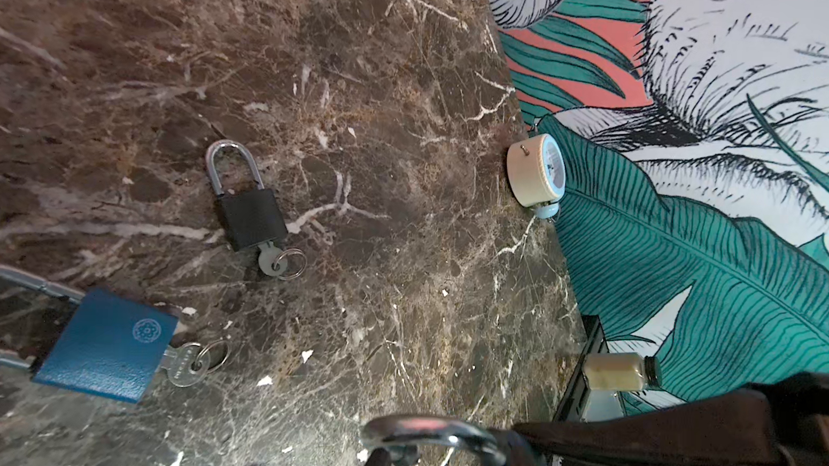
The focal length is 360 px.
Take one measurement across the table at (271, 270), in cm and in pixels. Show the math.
True size: about 56.9 cm
Endpoints: (30, 270), (565, 270)
Size in the image = 565 - 30 = 535 px
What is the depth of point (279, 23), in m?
0.25
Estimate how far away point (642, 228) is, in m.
0.60
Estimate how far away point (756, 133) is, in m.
0.48
